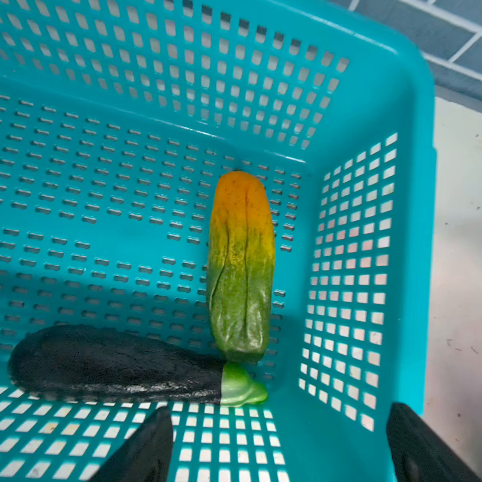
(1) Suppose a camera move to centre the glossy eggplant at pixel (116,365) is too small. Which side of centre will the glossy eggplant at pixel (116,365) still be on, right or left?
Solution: Left.
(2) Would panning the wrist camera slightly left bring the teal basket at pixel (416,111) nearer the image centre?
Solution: No.
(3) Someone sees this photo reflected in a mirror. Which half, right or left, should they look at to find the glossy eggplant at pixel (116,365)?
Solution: Right.
